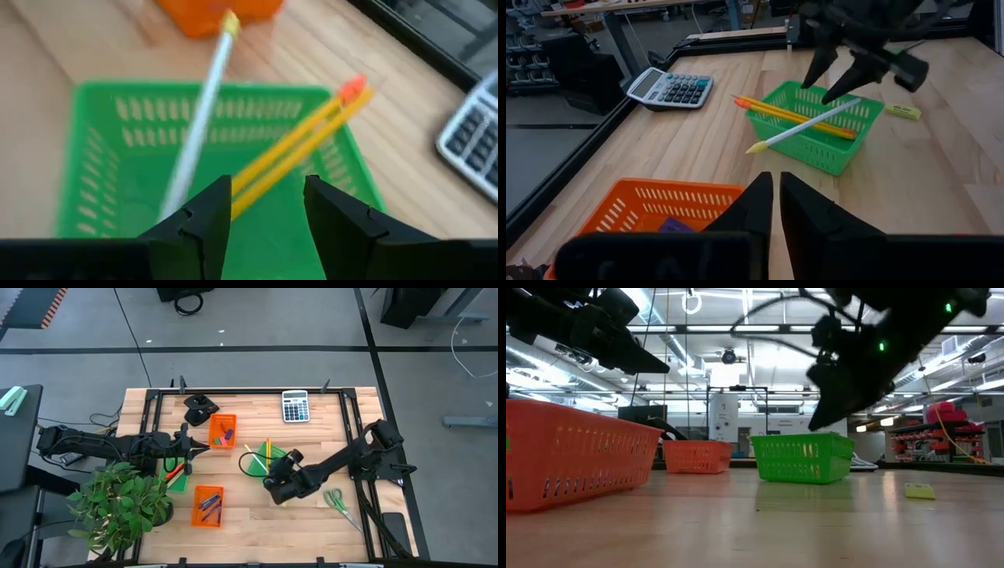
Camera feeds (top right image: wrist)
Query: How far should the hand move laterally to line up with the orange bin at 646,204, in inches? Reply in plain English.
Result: The left/right gap between the gripper fingers and the orange bin at 646,204 measures 5.5 in to the left.
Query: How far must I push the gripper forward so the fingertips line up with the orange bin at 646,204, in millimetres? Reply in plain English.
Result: The forward distance from the fingertips along the approach axis to the orange bin at 646,204 is 155 mm.
